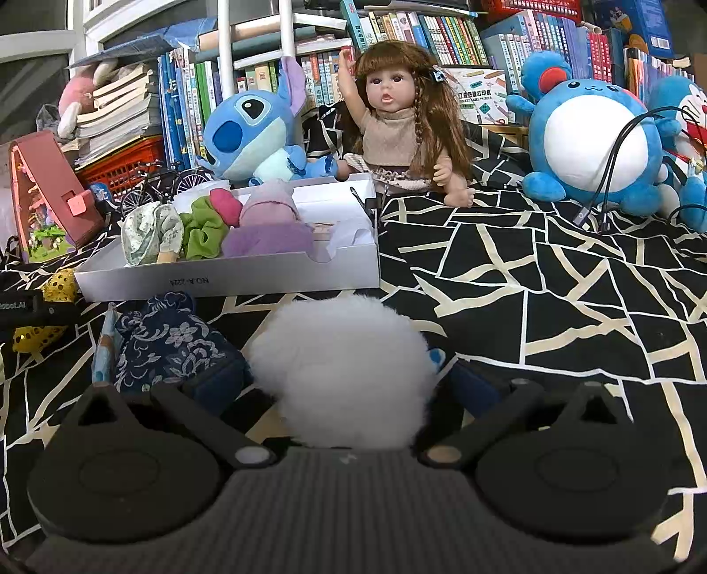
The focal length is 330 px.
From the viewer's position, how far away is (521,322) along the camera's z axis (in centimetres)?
18.8

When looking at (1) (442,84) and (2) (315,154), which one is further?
(2) (315,154)

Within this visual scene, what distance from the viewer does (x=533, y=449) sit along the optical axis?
51 mm

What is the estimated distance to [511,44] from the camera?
395 millimetres

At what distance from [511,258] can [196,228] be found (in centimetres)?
30.3

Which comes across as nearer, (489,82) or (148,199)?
(489,82)

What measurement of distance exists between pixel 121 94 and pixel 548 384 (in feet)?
2.418

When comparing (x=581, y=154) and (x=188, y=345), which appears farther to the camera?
(x=581, y=154)

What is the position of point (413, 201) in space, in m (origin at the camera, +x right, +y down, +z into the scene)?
(0.081, -0.099, 0.397)

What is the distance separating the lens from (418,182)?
412mm

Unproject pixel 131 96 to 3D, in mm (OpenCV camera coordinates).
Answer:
(-387, -328, 421)

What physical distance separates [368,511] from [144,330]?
0.178m

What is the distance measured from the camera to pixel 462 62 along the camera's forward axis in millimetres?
471

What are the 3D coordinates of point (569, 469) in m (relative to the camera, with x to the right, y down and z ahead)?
(0.041, 0.035, 0.043)

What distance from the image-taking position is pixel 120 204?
0.502 meters

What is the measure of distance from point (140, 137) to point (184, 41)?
1.006 ft

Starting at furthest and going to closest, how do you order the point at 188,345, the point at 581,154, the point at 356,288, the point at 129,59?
the point at 129,59 > the point at 581,154 > the point at 356,288 > the point at 188,345

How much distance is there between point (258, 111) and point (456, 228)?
0.297 m

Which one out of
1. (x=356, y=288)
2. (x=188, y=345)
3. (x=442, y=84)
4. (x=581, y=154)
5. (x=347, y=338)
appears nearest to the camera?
(x=347, y=338)

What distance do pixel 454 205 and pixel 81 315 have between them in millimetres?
434

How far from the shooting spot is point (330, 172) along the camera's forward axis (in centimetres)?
41.4

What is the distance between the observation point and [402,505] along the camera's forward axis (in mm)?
43

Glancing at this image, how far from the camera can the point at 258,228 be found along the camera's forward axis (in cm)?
26.6
